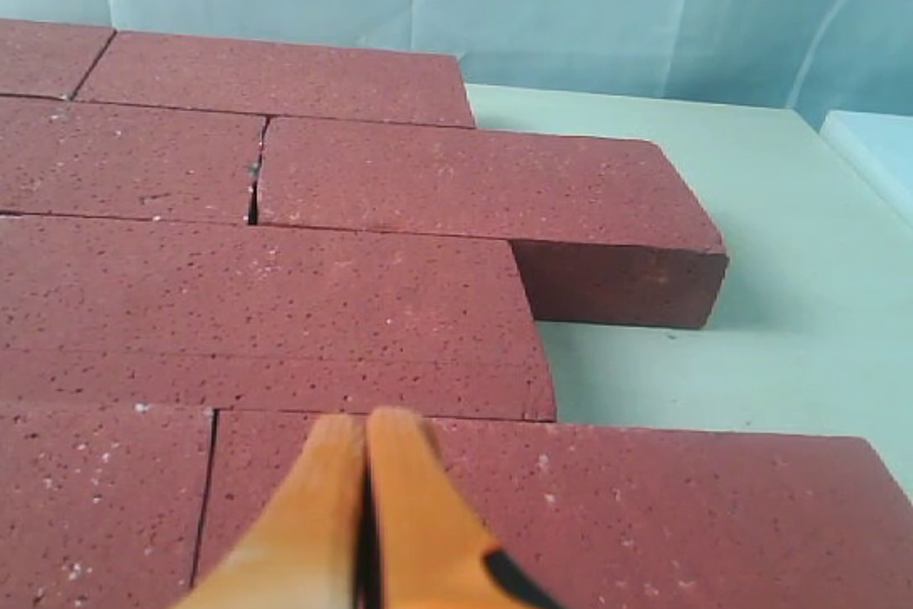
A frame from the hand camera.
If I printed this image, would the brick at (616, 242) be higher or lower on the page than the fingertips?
In the image, the brick at (616, 242) appears higher than the fingertips.
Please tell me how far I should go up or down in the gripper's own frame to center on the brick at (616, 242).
Shift 2.5 inches down.
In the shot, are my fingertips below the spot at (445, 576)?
No.
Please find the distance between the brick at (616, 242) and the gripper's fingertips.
It's 12.3 inches.
